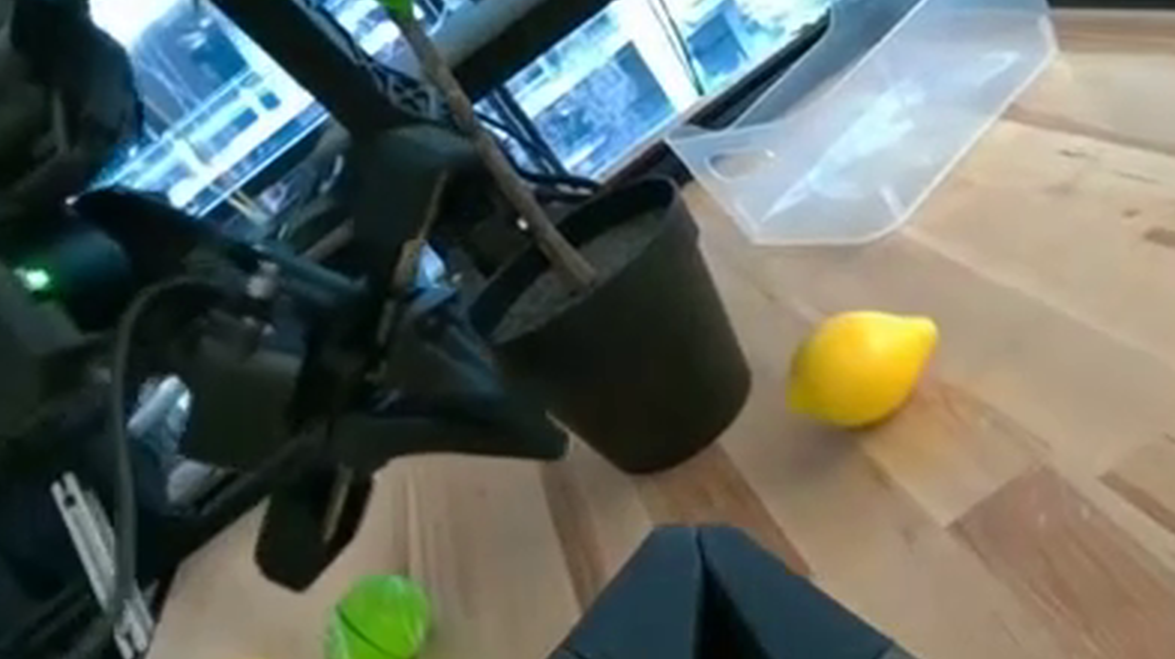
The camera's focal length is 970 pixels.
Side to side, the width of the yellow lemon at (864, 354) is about 5.2 centimeters.
